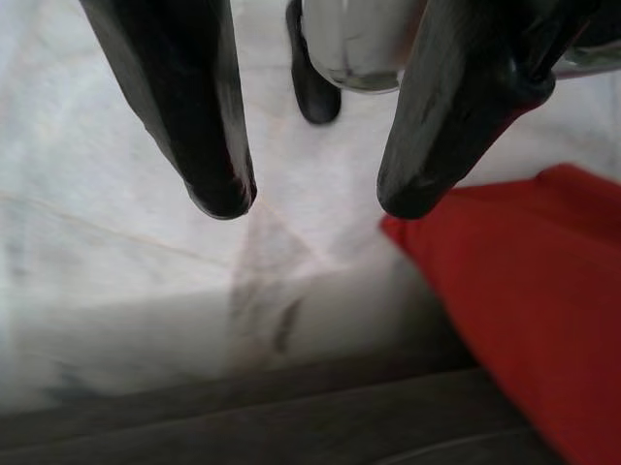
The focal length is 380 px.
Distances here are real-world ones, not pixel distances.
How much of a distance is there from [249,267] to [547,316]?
0.450 meters

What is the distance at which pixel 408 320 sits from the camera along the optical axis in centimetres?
73.2

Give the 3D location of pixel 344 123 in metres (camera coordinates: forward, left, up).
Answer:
(0.611, -0.050, 0.173)

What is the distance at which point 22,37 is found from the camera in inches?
21.72

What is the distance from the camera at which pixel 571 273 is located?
30.8cm

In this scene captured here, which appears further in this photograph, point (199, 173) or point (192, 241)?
point (192, 241)

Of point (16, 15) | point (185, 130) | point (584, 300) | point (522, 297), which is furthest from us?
point (16, 15)

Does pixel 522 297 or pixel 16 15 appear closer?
pixel 522 297

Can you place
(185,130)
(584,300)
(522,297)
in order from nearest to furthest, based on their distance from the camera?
(185,130), (584,300), (522,297)

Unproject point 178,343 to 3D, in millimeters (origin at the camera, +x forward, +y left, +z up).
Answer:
(664, 236, -195)

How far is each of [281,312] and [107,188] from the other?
346 millimetres

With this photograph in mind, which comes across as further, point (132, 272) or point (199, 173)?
point (132, 272)

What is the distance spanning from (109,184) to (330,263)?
0.376 metres

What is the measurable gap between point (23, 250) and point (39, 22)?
342 mm

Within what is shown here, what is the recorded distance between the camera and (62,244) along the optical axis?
60.1 cm

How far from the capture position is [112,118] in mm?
579

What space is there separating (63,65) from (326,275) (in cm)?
51.9

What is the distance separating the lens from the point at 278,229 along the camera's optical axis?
2.076ft

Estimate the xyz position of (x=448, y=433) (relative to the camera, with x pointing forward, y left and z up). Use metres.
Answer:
(0.319, -0.113, -0.169)

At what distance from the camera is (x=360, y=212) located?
64.2 centimetres

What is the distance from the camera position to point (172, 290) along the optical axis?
0.636m

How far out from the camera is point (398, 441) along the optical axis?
318 millimetres

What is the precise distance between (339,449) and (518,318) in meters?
0.187
